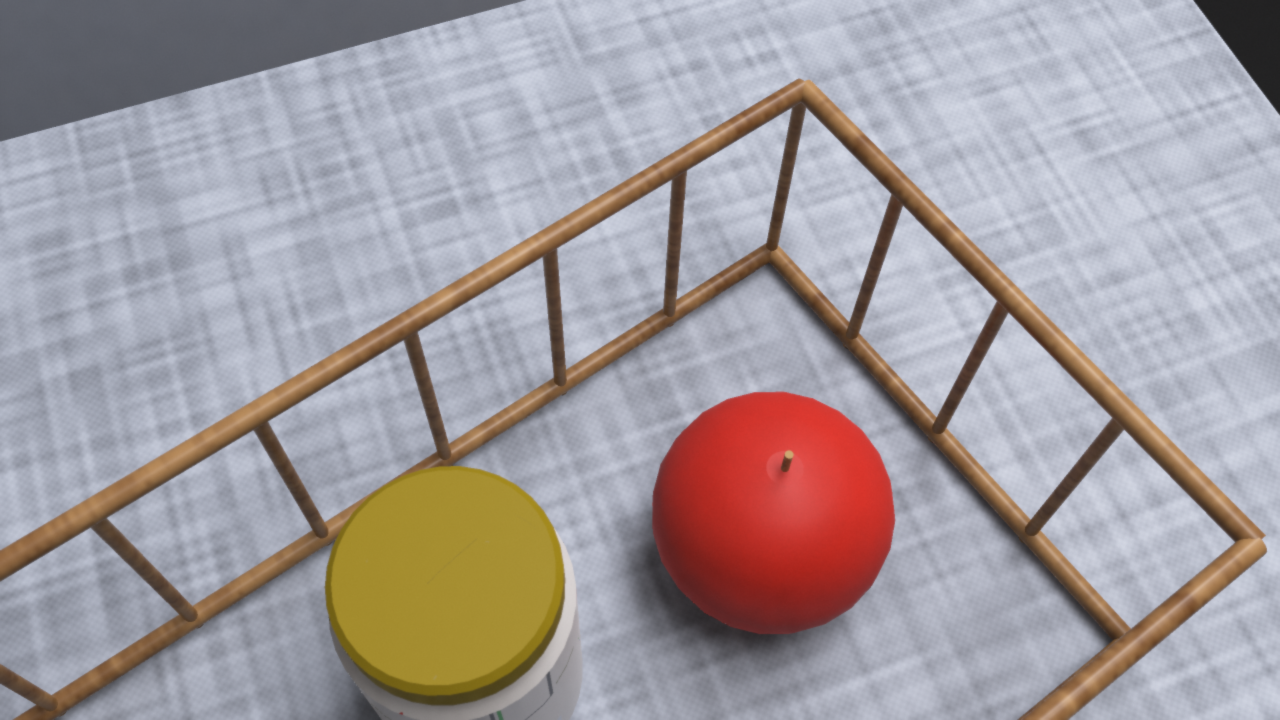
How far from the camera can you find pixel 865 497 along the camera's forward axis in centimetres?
38.6

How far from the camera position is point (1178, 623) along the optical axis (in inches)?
12.99

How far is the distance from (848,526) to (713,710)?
8.4 cm

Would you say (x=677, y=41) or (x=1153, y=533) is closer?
(x=1153, y=533)

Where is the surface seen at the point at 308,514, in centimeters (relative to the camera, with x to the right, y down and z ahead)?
(-10.6, 5.0, 41.6)

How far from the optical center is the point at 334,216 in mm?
505

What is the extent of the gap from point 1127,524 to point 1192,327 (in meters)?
0.088

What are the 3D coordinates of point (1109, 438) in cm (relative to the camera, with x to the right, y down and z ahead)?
(13.4, 2.2, 36.9)

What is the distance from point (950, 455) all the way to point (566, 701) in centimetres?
16.2

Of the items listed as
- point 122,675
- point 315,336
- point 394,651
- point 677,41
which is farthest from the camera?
point 677,41

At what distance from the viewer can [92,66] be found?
0.947 metres

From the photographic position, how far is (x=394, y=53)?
0.543 metres

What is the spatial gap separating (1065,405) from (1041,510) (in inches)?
2.46

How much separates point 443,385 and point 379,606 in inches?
6.10

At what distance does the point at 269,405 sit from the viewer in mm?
353

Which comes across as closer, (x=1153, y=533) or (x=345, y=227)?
(x=1153, y=533)

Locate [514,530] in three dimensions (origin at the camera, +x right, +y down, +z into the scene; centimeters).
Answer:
(-3.3, 4.4, 33.6)

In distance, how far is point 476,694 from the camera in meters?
0.323

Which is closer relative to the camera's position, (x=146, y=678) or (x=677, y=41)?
(x=146, y=678)

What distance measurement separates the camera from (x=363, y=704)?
0.418 metres

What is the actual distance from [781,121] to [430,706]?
294mm

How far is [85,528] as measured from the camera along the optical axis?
1.112 feet

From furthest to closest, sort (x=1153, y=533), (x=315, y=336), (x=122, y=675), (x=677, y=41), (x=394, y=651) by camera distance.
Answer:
1. (x=677, y=41)
2. (x=315, y=336)
3. (x=1153, y=533)
4. (x=122, y=675)
5. (x=394, y=651)
